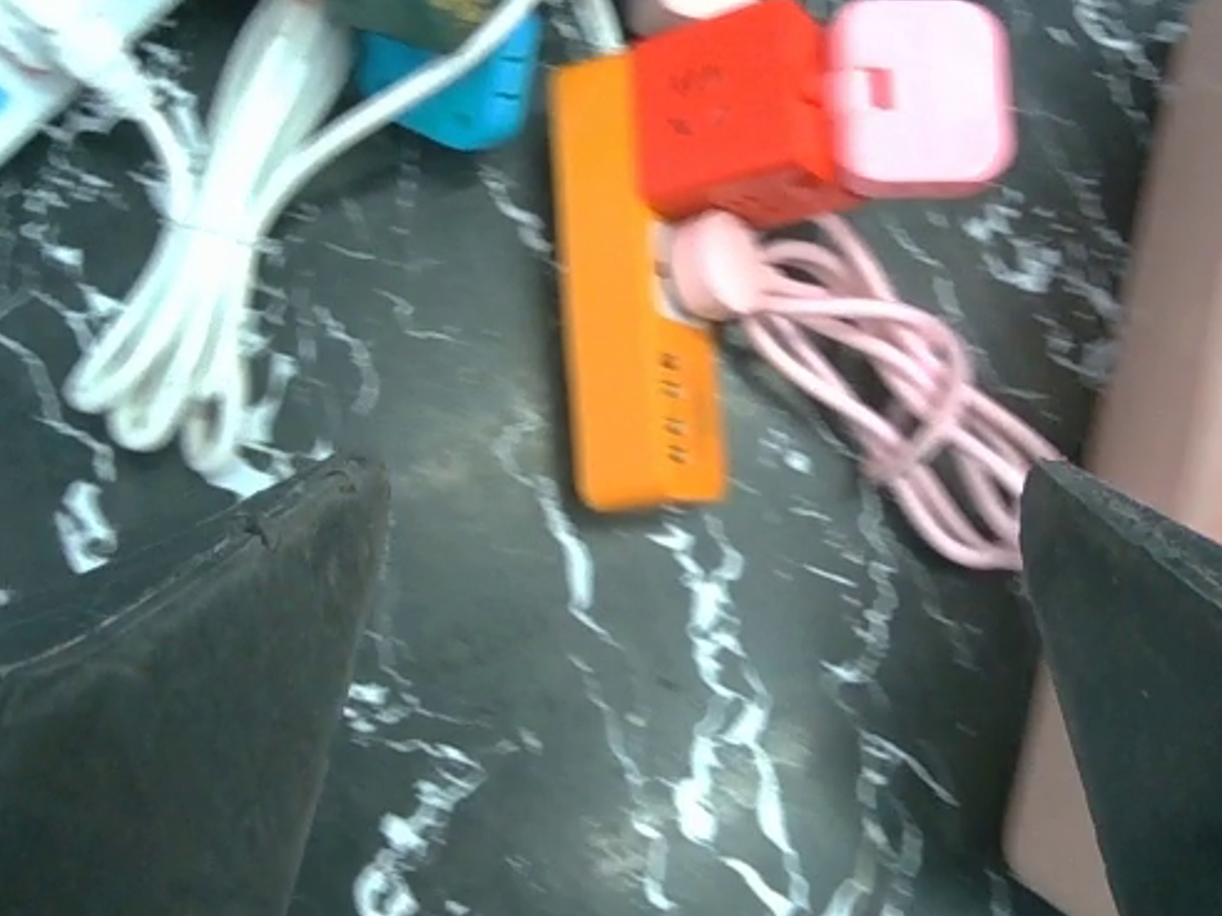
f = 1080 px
Using clock directions with 12 straight ahead, is the pink plug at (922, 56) nearer 9 o'clock or 3 o'clock for someone in front of the camera facing it?
9 o'clock
Which border of the frame, right or left, lies furthest from the pink plug?
Left
